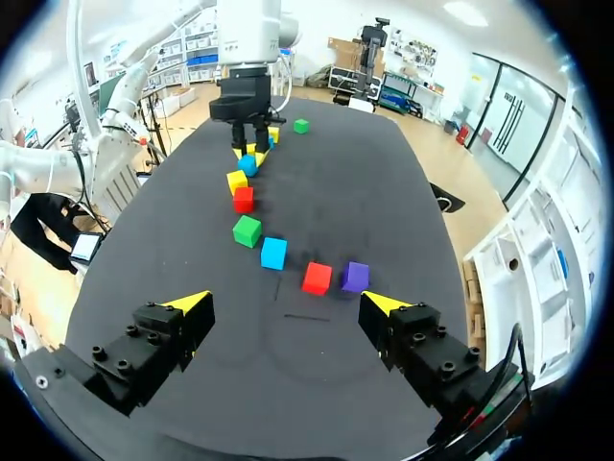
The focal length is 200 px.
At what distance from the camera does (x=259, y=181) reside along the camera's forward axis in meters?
0.381

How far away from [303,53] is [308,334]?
13.487ft

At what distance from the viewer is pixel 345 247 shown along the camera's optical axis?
30.2cm

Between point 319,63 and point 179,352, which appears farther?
point 319,63

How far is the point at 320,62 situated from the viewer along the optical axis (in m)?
2.835

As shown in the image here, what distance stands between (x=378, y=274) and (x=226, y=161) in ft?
1.218

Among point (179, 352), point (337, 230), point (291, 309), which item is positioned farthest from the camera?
point (337, 230)

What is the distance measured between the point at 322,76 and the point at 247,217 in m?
3.895

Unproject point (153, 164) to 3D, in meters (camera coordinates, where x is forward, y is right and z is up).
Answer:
(1.374, -1.212, 0.509)

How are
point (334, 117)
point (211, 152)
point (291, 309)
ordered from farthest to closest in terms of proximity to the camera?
point (334, 117)
point (211, 152)
point (291, 309)

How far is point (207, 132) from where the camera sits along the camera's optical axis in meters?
0.500

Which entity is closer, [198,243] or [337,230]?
[198,243]

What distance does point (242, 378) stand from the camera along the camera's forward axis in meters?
0.177

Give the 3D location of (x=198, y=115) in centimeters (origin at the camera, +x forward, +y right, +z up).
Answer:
(214.4, -125.2, 140.6)

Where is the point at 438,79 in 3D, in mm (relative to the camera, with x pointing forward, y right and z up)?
(2436, 2843, 2861)

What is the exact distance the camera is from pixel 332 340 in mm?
216

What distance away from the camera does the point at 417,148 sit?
7.115ft

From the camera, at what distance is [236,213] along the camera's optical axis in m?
0.327

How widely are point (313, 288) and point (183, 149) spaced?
18.10 inches

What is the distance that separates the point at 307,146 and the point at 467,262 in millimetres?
1570

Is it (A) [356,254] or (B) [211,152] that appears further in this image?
(B) [211,152]

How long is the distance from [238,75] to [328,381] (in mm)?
433

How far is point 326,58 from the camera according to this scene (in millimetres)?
2741
